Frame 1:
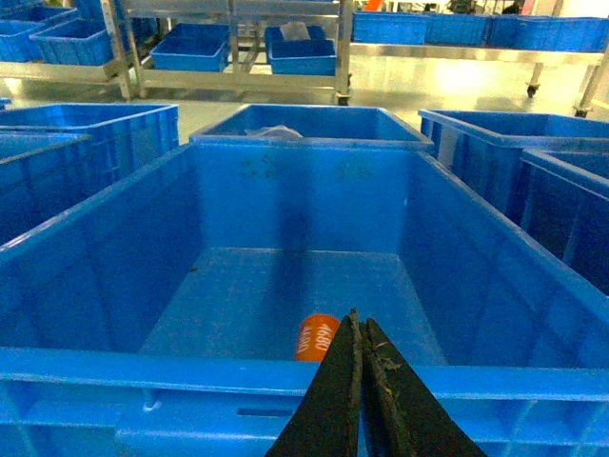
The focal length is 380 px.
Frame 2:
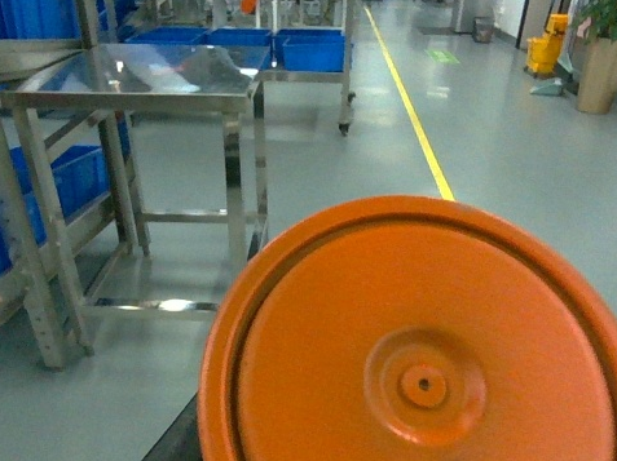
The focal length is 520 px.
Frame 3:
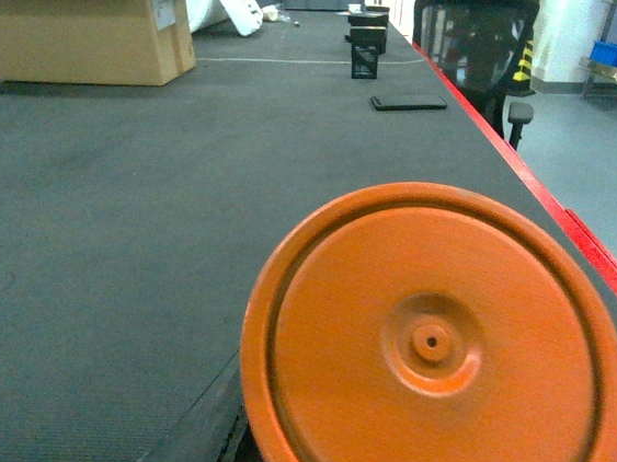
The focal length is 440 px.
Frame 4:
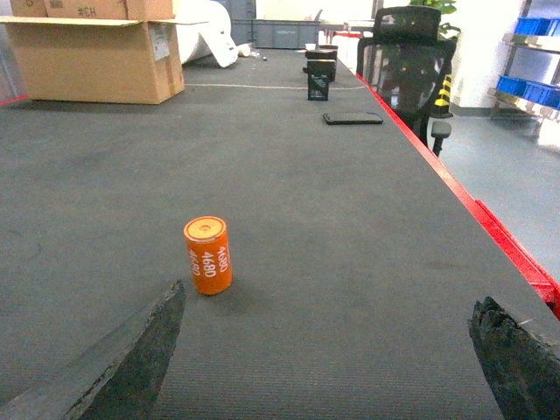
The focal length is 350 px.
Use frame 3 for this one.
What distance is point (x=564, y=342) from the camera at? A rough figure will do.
6 cm
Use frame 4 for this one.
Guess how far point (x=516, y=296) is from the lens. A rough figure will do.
41 cm
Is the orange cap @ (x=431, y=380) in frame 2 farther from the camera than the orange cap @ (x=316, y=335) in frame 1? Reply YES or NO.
NO
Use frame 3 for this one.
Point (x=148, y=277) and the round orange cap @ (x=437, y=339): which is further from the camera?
Point (x=148, y=277)
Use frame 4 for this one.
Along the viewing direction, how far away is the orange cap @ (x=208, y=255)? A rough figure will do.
37 cm
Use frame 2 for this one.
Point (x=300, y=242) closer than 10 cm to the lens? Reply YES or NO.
YES
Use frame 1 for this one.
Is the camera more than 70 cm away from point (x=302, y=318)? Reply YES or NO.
NO
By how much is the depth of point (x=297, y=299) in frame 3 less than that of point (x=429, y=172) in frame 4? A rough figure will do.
67 cm
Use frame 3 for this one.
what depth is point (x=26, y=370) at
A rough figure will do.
38 cm
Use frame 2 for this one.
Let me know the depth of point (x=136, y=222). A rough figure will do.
192 cm
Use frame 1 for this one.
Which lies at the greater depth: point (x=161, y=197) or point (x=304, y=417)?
Point (x=161, y=197)
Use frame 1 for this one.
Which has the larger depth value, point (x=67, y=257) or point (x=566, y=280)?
Point (x=67, y=257)
